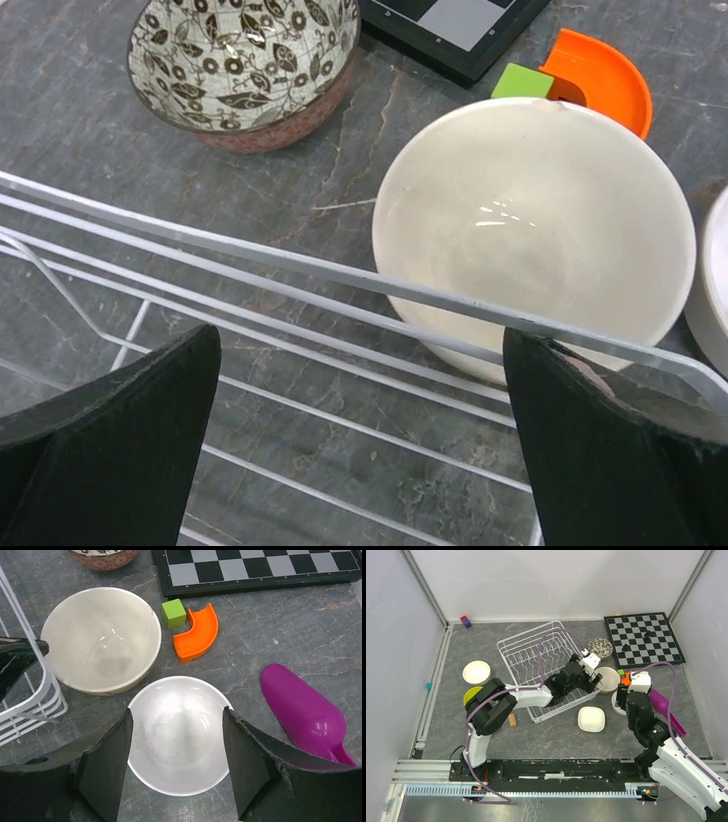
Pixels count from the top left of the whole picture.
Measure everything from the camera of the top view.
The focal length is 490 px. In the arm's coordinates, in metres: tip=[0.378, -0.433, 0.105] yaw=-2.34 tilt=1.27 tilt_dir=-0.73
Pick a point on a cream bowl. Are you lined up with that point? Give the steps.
Cream bowl: at (536, 216)
Going straight down, the gripper lands at: (386, 384)
Error right in the image ≈ 0.075 m
Error up in the image ≈ 0.074 m
Image right, in the arm's axes = (cos(yaw), sin(yaw)) = (cos(-2.34), sin(-2.34)) = (-0.696, -0.718)
Image up, in the arm's axes = (-sin(yaw), cos(yaw)) = (0.718, -0.696)
Move = error right × image right + error up × image up = 0.075 × (-0.696, -0.718) + 0.074 × (0.718, -0.696) = (0.001, -0.105) m
Goal = tip + move = (0.378, -0.433) + (0.001, -0.105) = (0.379, -0.538) m
Length of the move = √(0.001² + (-0.105)²) = 0.105 m
Lined up (within 0.02 m)? 0.105 ≥ 0.02, so no
